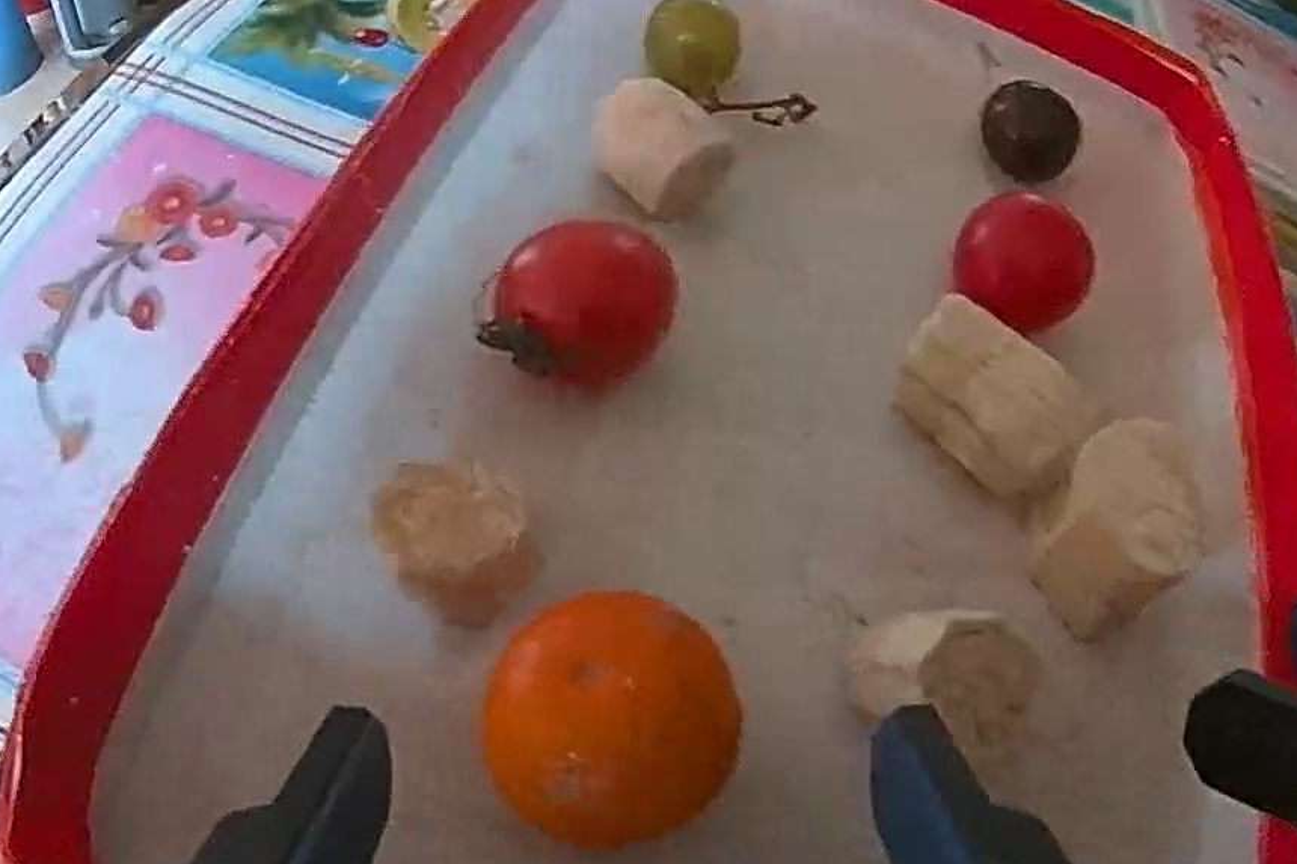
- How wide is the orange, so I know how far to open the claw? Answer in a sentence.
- I'd put it at 0.035 m.
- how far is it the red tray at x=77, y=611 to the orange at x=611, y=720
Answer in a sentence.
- I'd say 0.077 m.
